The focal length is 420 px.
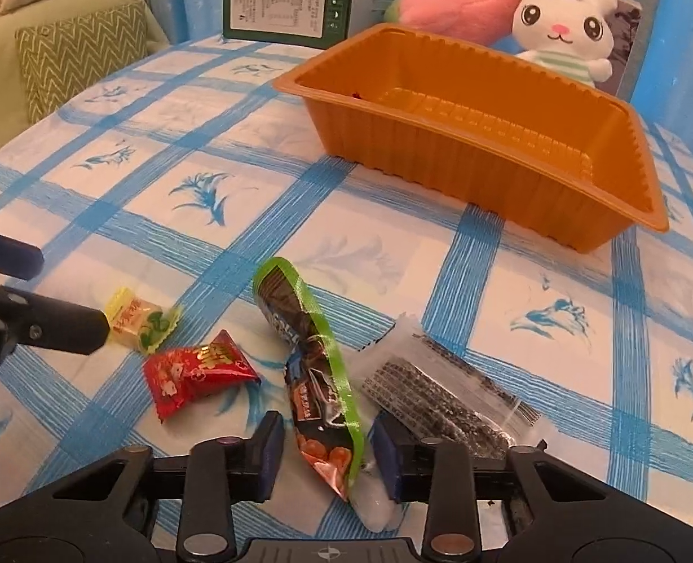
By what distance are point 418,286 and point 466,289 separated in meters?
0.028

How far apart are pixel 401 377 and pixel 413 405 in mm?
14

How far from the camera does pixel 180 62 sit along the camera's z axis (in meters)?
0.465

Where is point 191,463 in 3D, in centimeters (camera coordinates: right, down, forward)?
(-3.3, 3.8, 7.8)

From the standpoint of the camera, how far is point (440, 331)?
21.1 cm

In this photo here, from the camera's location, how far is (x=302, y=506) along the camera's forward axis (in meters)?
0.145

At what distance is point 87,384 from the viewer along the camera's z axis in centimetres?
16.9

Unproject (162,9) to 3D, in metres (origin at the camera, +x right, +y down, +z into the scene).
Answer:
(-0.607, -0.954, 1.128)

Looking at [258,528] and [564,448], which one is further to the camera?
[564,448]

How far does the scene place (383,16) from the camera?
0.538 meters

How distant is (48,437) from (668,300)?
15.41 inches

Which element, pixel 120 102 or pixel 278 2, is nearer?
pixel 120 102

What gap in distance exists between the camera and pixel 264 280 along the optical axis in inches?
6.84

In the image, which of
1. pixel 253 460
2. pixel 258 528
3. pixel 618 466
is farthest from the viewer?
pixel 618 466

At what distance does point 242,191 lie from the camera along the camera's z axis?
278 millimetres

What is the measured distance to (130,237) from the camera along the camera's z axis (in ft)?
0.790

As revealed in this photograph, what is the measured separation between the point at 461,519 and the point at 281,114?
1.203ft

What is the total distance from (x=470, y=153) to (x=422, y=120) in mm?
36

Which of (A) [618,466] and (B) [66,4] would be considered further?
(B) [66,4]

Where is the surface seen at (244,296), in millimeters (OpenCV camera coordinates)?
(-53, 7, 215)

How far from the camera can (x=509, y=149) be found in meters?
0.225

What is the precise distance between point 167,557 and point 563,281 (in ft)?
0.851

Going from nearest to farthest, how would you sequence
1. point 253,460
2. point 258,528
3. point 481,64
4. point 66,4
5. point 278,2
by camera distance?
point 253,460
point 258,528
point 481,64
point 278,2
point 66,4
